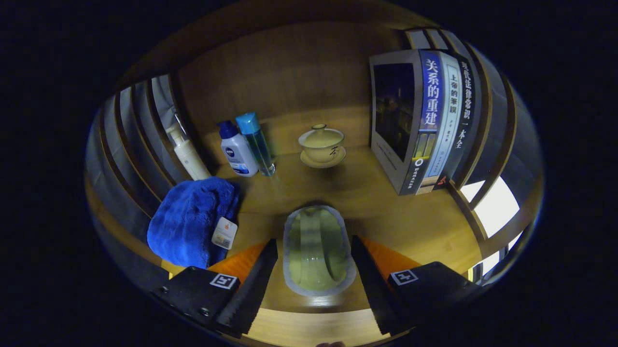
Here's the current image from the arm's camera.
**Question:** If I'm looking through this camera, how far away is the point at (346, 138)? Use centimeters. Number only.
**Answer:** 35

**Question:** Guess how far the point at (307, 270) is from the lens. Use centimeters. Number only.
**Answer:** 12

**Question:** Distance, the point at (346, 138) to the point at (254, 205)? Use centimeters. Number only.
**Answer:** 26

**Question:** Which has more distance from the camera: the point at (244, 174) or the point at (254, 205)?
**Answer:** point at (244, 174)

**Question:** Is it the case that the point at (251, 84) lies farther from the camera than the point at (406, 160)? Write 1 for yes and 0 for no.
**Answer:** 1

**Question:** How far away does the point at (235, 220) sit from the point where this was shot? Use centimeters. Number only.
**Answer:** 23

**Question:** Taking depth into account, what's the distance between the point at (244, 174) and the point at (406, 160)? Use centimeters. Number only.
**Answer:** 30

